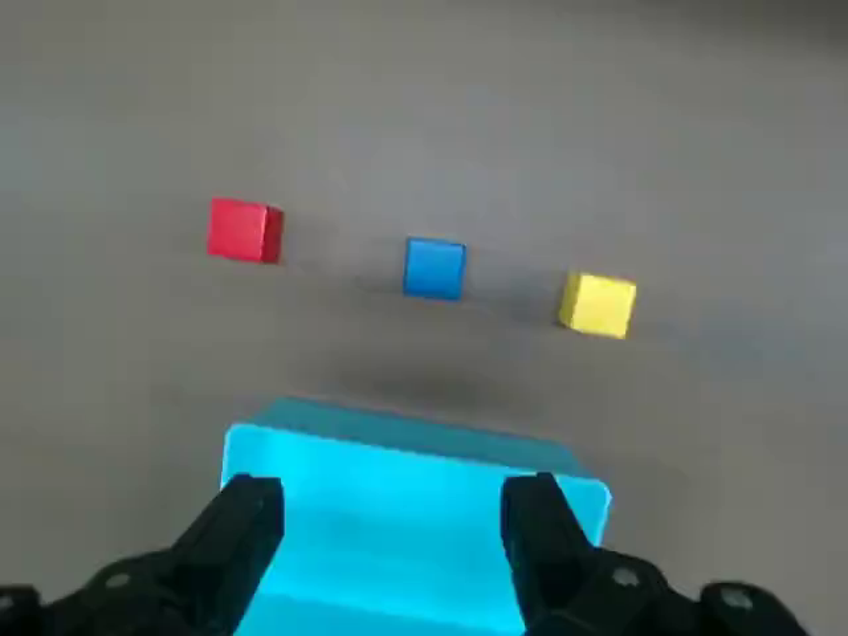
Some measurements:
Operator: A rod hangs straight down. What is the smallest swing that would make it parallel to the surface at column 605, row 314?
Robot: 87 deg
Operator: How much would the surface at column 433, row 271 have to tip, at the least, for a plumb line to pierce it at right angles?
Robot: 5 deg
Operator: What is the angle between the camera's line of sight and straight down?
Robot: 7 deg
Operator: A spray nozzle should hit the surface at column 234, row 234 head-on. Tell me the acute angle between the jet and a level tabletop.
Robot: 83 deg
